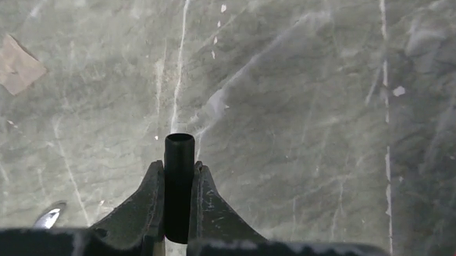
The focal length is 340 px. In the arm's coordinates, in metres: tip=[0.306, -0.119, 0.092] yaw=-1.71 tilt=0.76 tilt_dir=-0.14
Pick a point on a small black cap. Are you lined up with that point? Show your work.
Small black cap: at (179, 148)
Where the gripper would land if it went straight down: (191, 141)
Gap right in the image ≈ -0.001 m
Gap up in the image ≈ 0.015 m, after correcting for the viewing angle (in raw pixels, the point is below the landing spot)
Image right, in the arm's axes = (cos(yaw), sin(yaw)) = (cos(-1.71), sin(-1.71)) = (-0.139, -0.990)
Image up, in the arm's axes = (-sin(yaw), cos(yaw)) = (0.990, -0.139)
Move = gap right × image right + gap up × image up = -0.001 × (-0.139, -0.990) + 0.015 × (0.990, -0.139) = (0.015, -0.001) m
New position = tip + move = (0.306, -0.119) + (0.015, -0.001) = (0.321, -0.120) m
Length of the move = √(0.015² + (-0.001)²) = 0.015 m
Lined up (within 0.02 m)? 0.015 < 0.02, so yes
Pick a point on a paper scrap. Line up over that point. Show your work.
Paper scrap: at (16, 66)
Where the gripper would land if it went straight down: (191, 141)
Gap right in the image ≈ -0.118 m
Gap up in the image ≈ 0.049 m
Image right, in the arm's axes = (cos(yaw), sin(yaw)) = (cos(-1.71), sin(-1.71)) = (-0.139, -0.990)
Image up, in the arm's axes = (-sin(yaw), cos(yaw)) = (0.990, -0.139)
Move = gap right × image right + gap up × image up = -0.118 × (-0.139, -0.990) + 0.049 × (0.990, -0.139) = (0.065, 0.110) m
New position = tip + move = (0.306, -0.119) + (0.065, 0.110) = (0.371, -0.009) m
Length of the move = √(0.065² + 0.110²) = 0.128 m
Lined up already (within 0.02 m)? 0.128 ≥ 0.02, so no
